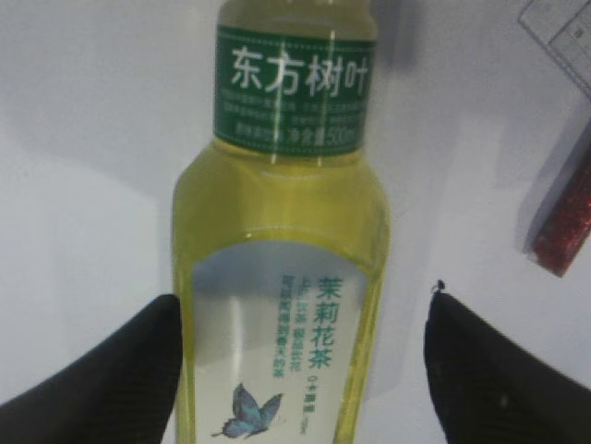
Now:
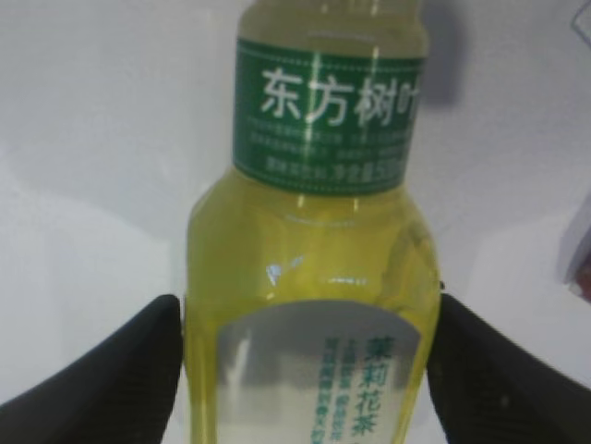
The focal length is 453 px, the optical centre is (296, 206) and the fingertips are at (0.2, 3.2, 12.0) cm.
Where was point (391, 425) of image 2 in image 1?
[345, 360]
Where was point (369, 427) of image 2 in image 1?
[325, 361]
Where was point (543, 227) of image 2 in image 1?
[501, 200]
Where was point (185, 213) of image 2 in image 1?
[171, 184]
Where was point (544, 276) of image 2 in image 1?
[504, 246]
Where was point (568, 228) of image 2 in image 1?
[524, 201]
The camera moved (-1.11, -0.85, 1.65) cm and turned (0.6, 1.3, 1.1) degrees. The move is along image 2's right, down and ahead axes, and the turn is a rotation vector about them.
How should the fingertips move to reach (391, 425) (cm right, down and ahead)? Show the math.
In image 1: (345, 360)
Lens distortion: small
Without the rotation = (345, 360) rotated by (-0.6, -1.3, -1.1) degrees = (338, 364)
Shift in y = 364 - 425 = -61 px
Pixels from centre = 364 - 206 = 158 px
Depth = (focal length * move down - pixels from centre * move ahead) / shift = (453 * (-0.85) - 158 * 1.65) / (-61) = (-385.05 - 260.7) / (-61) = -645.75 / (-61) = 10.6 cm
Right of the camera = (x - centre x) * depth / focal length = (391 - 296) * 10.6 / 453 = 2.2 cm
Down from the camera = (y - centre y) * depth / focal length = (425 - 206) * 10.6 / 453 = 5.1 cm
From the fingertips = (right, down, depth) - fingertips = (2.2, 5.1, 10.6) - (0.2, 3.2, 12.0) = (2.0, 1.9, -1.4) cm
Would closing now pinch that exact spot? maybe
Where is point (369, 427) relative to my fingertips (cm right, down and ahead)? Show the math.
In image 1: (325, 361)
Lens distortion: small
Without the rotation = (325, 361) rotated by (-0.6, -1.3, -1.1) degrees = (318, 366)
Shift in y = 366 - 427 = -61 px
Pixels from centre = 366 - 206 = 160 px
Depth = (focal length * move down - pixels from centre * move ahead) / shift = (453 * (-0.85) - 160 * 1.65) / (-61) = (-385.05 - 264) / (-61) = -649.05 / (-61) = 10.6 cm
Right of the camera = (x - centre x) * depth / focal length = (369 - 296) * 10.6 / 453 = 1.7 cm
Down from the camera = (y - centre y) * depth / focal length = (427 - 206) * 10.6 / 453 = 5.2 cm
From the fingertips = (right, down, depth) - fingertips = (1.7, 5.2, 10.6) - (0.2, 3.2, 12.0) = (1.5, 2.0, -1.4) cm
Would closing now pinch that exact spot? maybe
